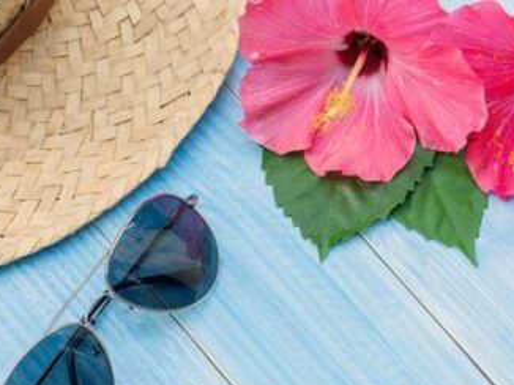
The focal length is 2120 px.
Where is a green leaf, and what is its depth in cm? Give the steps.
Location: (336, 196)
Opposite edges: (275, 198), (415, 186)
Apparent size = √((415 − 275)² + (198 − 186)²) = 141 px
True size ≈ 6.1 cm
Depth = focal length × true size / apparent size = 2120 × 6.1 / 141 = 91.7 cm
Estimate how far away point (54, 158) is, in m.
0.897
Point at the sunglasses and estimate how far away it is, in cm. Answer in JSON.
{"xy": [78, 355], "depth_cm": 90.1}
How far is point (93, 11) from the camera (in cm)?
89.4
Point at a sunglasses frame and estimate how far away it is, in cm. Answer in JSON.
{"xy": [96, 336], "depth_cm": 90.6}
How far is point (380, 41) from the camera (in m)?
0.902
